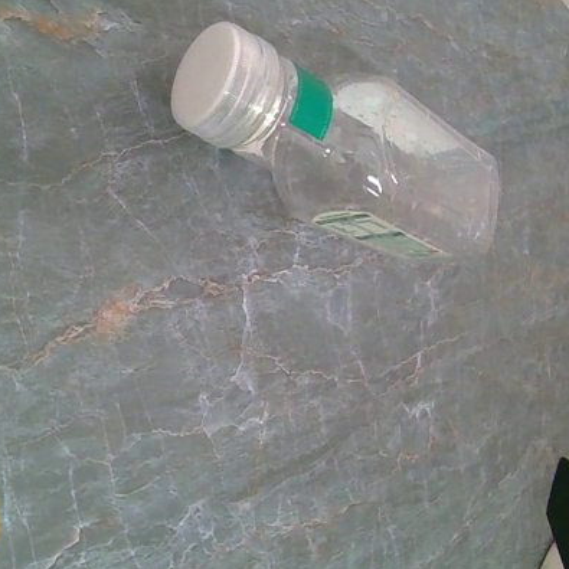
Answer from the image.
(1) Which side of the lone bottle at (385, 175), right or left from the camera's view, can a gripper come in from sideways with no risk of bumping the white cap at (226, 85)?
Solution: right
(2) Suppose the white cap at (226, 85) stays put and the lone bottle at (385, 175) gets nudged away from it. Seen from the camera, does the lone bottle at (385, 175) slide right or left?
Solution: right
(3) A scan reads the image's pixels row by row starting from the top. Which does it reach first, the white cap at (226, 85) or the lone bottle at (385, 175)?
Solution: the white cap
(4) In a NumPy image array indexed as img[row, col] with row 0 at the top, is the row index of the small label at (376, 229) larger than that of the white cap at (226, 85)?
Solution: yes
